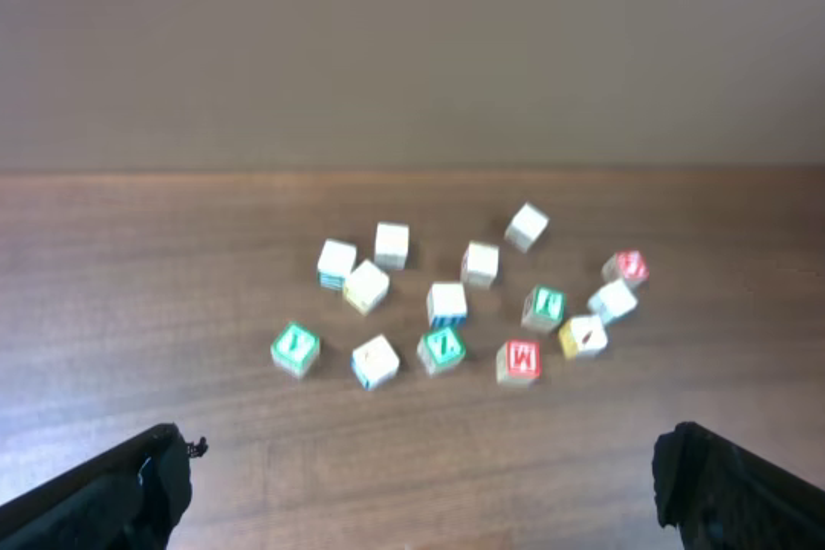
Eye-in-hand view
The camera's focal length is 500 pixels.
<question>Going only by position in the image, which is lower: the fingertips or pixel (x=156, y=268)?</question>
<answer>The fingertips</answer>
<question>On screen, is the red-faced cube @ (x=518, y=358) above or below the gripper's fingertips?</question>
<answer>Above</answer>
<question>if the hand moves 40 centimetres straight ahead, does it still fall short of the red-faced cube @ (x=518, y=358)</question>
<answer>No</answer>
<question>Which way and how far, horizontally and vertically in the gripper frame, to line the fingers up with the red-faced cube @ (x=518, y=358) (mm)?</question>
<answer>Right: 78 millimetres; down: 185 millimetres</answer>
